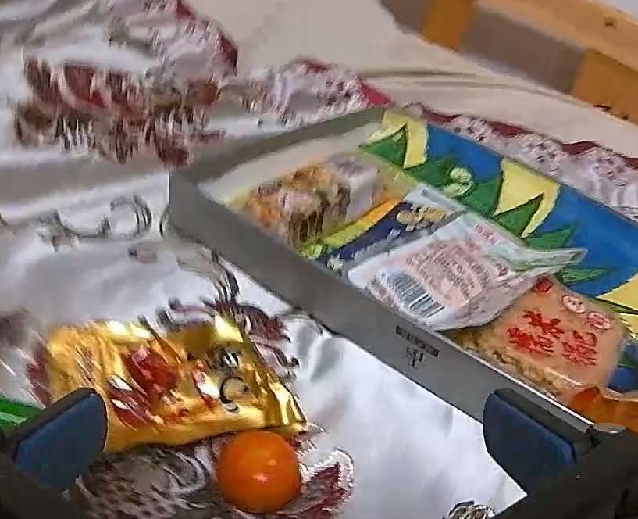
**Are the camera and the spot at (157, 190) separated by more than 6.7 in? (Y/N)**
Y

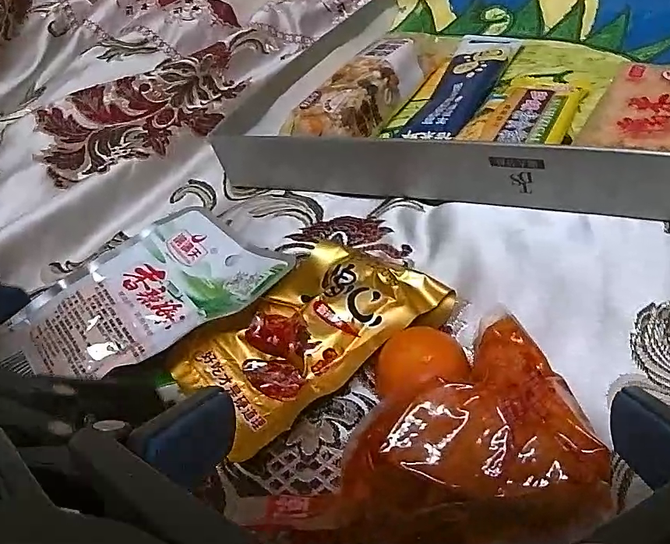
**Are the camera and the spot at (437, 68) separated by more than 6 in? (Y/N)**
Y

